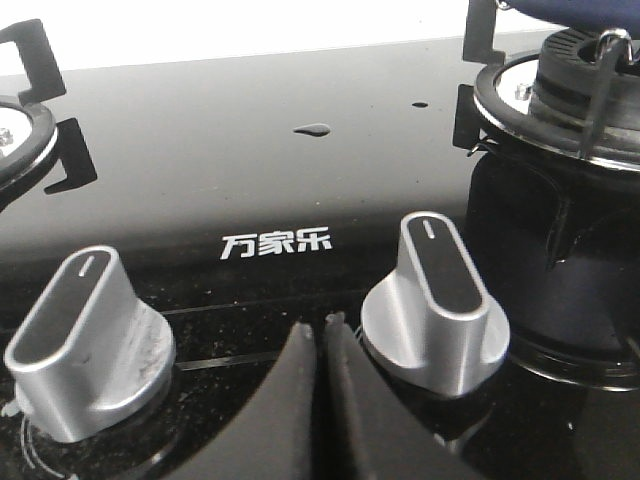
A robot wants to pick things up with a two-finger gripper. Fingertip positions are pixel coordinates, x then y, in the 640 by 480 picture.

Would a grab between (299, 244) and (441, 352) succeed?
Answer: No

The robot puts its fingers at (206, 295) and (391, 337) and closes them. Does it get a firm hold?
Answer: No

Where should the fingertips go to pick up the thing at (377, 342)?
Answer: [[327, 324], [548, 360]]

